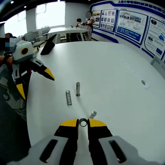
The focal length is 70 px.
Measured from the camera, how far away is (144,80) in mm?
349

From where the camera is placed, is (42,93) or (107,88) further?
(107,88)

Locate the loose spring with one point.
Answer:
[69,97]

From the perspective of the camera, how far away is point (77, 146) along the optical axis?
140 mm

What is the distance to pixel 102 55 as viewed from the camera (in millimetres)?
493

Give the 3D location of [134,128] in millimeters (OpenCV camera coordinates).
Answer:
(181, 161, 166)

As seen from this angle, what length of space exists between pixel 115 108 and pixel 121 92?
0.086 m

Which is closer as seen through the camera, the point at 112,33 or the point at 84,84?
the point at 84,84

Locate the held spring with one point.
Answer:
(82,122)

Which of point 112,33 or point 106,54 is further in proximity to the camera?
point 112,33

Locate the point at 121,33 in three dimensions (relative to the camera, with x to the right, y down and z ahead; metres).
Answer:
(1.383, -1.785, 1.874)

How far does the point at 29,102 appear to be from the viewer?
0.214 metres

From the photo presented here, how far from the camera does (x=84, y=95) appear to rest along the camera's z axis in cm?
25.4

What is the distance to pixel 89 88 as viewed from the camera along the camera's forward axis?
27.9cm

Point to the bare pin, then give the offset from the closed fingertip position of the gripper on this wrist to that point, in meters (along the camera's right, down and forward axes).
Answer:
[78, 88], offset (-0.019, -0.046, 0.099)

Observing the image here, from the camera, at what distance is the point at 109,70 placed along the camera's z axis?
0.365m

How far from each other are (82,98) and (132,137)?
9.19 inches

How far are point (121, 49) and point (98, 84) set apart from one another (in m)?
0.674

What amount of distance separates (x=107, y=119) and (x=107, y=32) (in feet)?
11.164

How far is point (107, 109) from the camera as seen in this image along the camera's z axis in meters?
0.221
